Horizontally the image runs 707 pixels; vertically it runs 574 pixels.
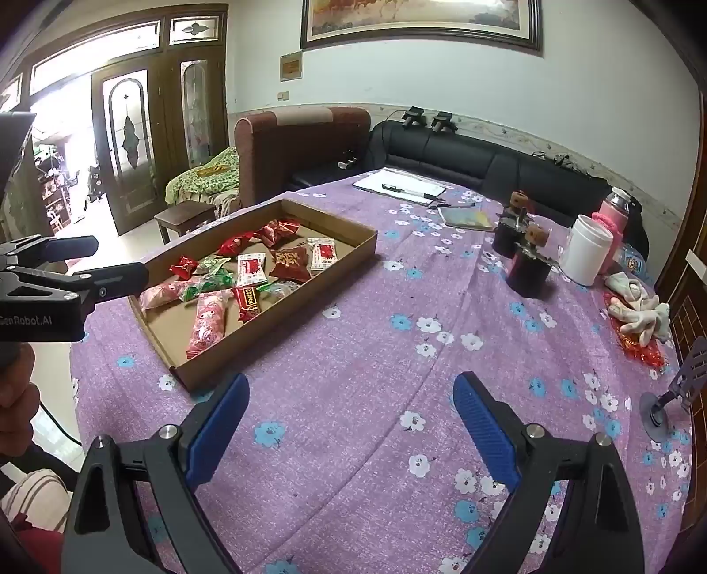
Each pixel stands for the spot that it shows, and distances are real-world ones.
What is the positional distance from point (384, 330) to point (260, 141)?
1329 mm

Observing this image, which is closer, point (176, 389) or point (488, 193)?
point (176, 389)

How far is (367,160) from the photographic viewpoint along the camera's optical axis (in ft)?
5.211

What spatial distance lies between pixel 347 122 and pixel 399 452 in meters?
1.871

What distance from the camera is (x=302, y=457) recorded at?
17.2cm

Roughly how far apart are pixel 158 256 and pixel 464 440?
41.2 cm

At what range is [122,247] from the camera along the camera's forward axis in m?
1.894

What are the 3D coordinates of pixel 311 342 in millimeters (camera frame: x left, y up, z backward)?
(39, -44, -260)

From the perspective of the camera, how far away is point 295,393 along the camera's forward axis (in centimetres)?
21.6

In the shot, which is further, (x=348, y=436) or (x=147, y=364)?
(x=147, y=364)

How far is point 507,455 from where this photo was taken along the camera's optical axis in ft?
0.200

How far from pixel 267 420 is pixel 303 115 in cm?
159.0

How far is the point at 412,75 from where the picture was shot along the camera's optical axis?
1.341 m

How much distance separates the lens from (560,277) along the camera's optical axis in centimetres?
33.8

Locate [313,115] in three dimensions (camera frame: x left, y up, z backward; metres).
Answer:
(0.228, 1.068, -1.330)

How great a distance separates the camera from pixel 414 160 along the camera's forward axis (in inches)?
56.26

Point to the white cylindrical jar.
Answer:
(589, 249)

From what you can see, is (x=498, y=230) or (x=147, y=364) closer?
(x=147, y=364)
